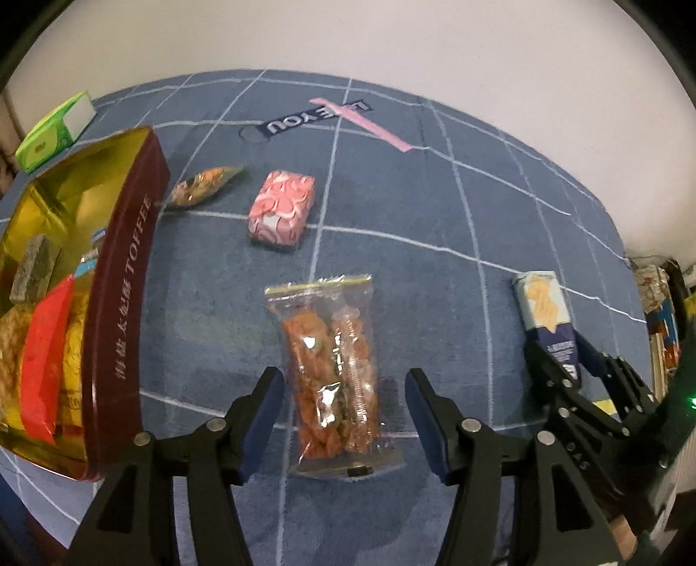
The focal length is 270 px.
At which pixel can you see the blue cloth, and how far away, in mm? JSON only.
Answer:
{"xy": [435, 209], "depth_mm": 201}

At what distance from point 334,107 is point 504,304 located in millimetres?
264

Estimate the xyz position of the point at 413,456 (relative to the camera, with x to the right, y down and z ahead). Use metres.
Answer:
(0.039, 0.087, 0.128)

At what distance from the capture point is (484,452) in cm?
5.9

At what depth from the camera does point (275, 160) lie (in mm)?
194

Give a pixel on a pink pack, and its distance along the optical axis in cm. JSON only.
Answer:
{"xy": [282, 210], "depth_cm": 14.6}

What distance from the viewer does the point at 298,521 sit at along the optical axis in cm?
10.4

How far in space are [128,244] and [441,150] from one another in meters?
0.292

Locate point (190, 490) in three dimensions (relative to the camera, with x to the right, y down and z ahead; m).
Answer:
(-0.037, 0.046, 0.045)

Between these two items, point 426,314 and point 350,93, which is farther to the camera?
point 350,93

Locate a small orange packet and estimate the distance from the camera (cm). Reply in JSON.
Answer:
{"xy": [202, 185], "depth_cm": 15.2}

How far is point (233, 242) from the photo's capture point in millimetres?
160

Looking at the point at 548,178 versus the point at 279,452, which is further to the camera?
the point at 548,178

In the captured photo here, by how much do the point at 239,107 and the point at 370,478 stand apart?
348 mm

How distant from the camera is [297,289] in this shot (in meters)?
0.142

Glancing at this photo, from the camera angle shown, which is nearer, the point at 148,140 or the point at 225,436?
the point at 225,436

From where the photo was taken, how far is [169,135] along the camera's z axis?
0.192m

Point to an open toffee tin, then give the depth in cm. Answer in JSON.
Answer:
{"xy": [126, 314], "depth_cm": 11.3}

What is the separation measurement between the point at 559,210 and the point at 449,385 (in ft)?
1.030

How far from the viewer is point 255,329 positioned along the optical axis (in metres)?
0.142

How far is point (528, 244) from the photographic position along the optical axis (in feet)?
0.700
